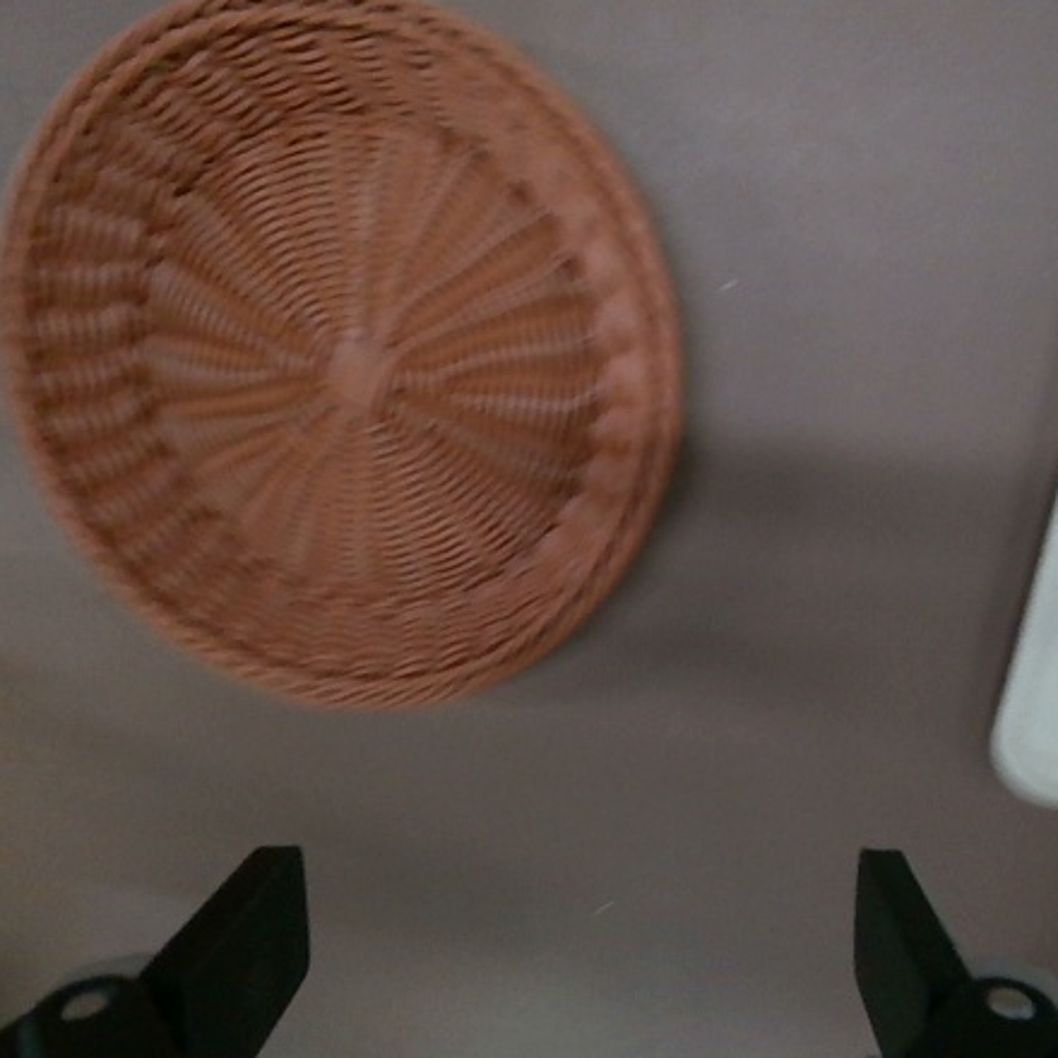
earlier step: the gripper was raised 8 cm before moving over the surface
Tell me how wide the empty basket @ (342, 333) is.
29.0 cm
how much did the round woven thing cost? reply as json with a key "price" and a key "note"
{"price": null, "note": "can't tell the price from a photo"}
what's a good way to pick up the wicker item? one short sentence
grip it gently by its woven rim and lift slowly so the wicker doesn't get crushed.
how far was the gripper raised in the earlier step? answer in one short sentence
it was raised 8 cm.
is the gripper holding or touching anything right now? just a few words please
nothing, the jaws are empty
